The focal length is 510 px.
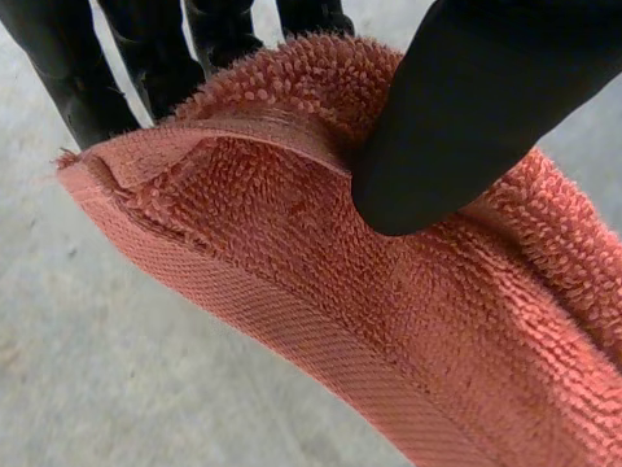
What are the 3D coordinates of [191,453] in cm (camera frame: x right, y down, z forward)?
(-15.1, 27.7, 63.2)

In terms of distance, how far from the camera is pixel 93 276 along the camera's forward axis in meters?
0.63

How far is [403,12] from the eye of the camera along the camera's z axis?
846 mm

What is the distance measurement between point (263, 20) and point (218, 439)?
62.9 cm

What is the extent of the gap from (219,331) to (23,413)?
247mm

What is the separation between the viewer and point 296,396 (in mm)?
698

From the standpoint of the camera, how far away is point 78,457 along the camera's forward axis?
1.917 feet

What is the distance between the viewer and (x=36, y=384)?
0.58 meters

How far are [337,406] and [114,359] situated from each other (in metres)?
0.31

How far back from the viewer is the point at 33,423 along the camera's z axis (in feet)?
1.89

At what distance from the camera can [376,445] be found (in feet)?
2.39

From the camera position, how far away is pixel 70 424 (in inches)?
23.18

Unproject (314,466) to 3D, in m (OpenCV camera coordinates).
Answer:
(0.004, 0.316, 0.687)

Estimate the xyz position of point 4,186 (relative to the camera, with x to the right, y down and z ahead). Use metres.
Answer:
(-0.381, -0.059, 0.616)

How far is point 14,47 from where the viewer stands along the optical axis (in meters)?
0.65

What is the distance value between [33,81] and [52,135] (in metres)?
0.08
